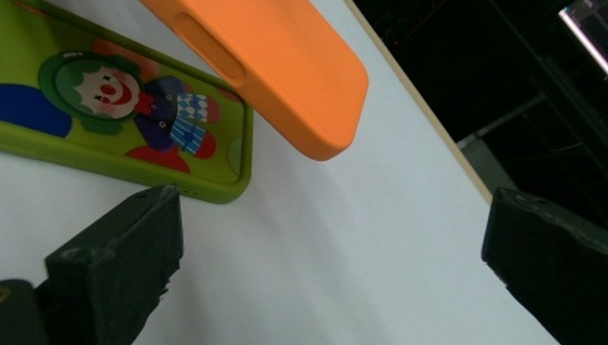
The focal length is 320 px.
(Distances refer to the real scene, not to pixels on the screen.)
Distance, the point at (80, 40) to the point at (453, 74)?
roughly 136.2 cm
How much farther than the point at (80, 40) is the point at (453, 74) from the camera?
roughly 112.5 cm
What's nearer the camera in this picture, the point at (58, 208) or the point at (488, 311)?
the point at (58, 208)
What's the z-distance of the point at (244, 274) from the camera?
roughly 15.3 cm
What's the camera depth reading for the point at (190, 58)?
roughly 20.0 cm
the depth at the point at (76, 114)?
roughly 13.0 cm
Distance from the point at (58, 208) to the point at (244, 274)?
roughly 8.1 cm
